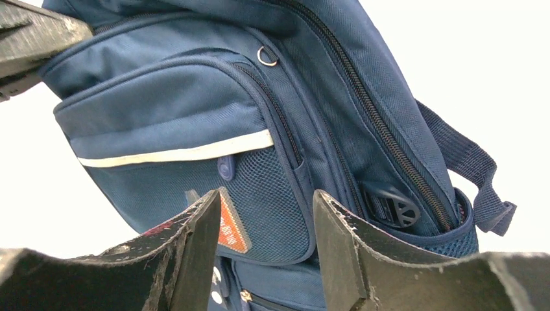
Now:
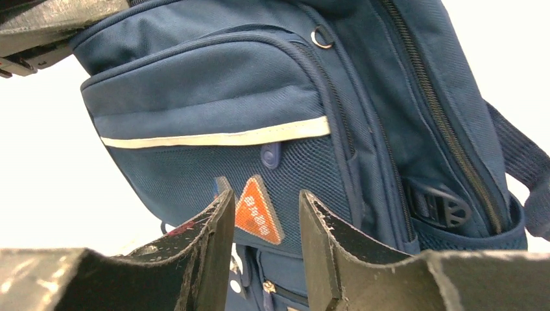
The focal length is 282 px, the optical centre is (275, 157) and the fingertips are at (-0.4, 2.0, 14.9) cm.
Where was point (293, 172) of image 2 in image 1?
[247, 183]
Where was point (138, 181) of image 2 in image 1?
[117, 199]
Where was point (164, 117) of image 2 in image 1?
[129, 137]
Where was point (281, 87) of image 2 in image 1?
[227, 105]
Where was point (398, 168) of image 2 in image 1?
[354, 174]
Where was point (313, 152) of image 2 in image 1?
[262, 163]
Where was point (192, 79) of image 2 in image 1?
[150, 100]
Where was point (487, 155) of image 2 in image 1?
[427, 158]
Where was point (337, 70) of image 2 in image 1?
[283, 85]
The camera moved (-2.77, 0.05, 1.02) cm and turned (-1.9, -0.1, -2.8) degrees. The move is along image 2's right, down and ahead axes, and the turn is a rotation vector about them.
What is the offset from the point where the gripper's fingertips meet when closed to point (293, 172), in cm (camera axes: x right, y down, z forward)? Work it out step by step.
Match in image 1: (247, 183)
Lens distortion: small
Corrected for the turn = (247, 183) rotated by (1.9, 0.1, 2.8) degrees = (247, 172)
Shift in x = 247 - 293 = -46 px
Pixels from centre = 247 - 275 = -28 px
Depth = (focal length * move right - pixels from centre * move ahead) / shift = (282 * (-2.77) - (-28) * 1.02) / (-46) = (-781.14 - (-28.56)) / (-46) = -752.58 / (-46) = 16.4 cm
Right of the camera = (x - centre x) * depth / focal length = (293 - 275) * 16.4 / 282 = 1.0 cm
Down from the camera = (y - centre y) * depth / focal length = (172 - 157) * 16.4 / 282 = 0.9 cm
Offset = (right, down, depth) - fingertips = (1.0, 0.9, 16.4) - (-0.4, 2.0, 14.9) = (1.4, -1.1, 1.5) cm
Is that point where the fingertips would close? no
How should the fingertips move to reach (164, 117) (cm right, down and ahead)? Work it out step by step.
Match in image 1: (129, 137)
Lens distortion: small
Corrected for the turn = (129, 137) rotated by (1.9, 0.1, 2.8) degrees = (131, 120)
Shift in x = 131 - 164 = -33 px
Pixels from centre = 131 - 275 = -144 px
Depth = (focal length * move right - pixels from centre * move ahead) / shift = (282 * (-2.77) - (-144) * 1.02) / (-33) = (-781.14 - (-146.88)) / (-33) = -634.26 / (-33) = 19.2 cm
Right of the camera = (x - centre x) * depth / focal length = (164 - 275) * 19.2 / 282 = -7.6 cm
Down from the camera = (y - centre y) * depth / focal length = (117 - 157) * 19.2 / 282 = -2.7 cm
Offset = (right, down, depth) - fingertips = (-7.6, -2.7, 19.2) - (-0.4, 2.0, 14.9) = (-7.2, -4.7, 4.3) cm
Is that point where the fingertips would close? no
